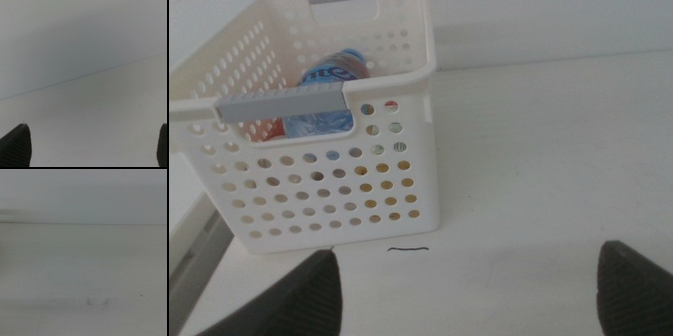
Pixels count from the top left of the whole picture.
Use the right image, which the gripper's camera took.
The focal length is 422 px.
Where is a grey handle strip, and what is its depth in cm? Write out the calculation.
Location: (278, 102)
Edges: (215, 111), (342, 95)
Span in the image = √((342 - 215)² + (111 - 95)²) = 128 px
Real span ≈ 7.6 cm
Depth = focal length × real span / span in the image = 422 × 7.6 / 128 = 25.1 cm
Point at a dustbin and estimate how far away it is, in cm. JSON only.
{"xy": [315, 186], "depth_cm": 30.1}
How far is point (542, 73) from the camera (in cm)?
60.2
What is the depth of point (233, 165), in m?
0.28
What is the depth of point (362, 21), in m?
0.48
